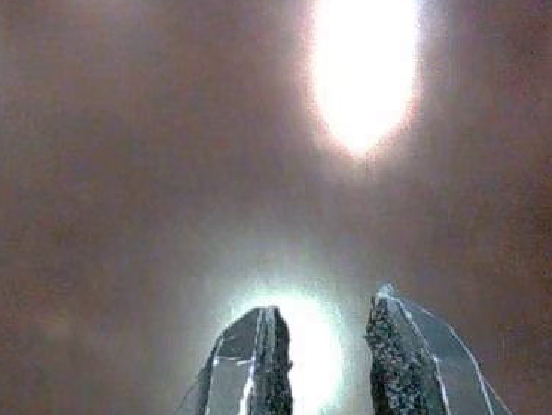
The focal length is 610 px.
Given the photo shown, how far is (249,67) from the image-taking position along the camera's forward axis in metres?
0.295

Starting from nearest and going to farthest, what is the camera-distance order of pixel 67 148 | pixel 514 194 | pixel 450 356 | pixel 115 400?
pixel 450 356, pixel 115 400, pixel 514 194, pixel 67 148

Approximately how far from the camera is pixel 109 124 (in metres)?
0.277

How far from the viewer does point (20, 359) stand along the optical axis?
0.188m

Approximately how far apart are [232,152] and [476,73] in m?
0.113

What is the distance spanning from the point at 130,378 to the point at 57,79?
192 millimetres

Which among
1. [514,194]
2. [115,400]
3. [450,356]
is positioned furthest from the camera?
[514,194]

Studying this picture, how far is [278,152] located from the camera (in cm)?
24.7

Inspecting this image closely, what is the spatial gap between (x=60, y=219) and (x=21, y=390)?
0.075 m

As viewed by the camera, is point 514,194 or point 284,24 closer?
point 514,194

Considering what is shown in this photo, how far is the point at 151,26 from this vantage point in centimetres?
34.2

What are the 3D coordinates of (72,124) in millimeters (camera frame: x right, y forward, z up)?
(-95, 281, 39)

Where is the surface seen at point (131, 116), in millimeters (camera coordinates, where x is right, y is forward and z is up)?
(-66, 279, 42)

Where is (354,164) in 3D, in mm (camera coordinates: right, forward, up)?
(31, 236, 16)

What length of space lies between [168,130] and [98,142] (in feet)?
0.104

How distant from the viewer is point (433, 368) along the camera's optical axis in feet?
0.264

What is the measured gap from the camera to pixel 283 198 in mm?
227

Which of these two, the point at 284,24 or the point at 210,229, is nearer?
the point at 210,229

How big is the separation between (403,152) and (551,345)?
0.094 meters

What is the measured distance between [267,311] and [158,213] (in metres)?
0.136

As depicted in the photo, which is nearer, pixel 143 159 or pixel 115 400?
pixel 115 400

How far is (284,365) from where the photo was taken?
99 millimetres

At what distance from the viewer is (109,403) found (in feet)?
0.563
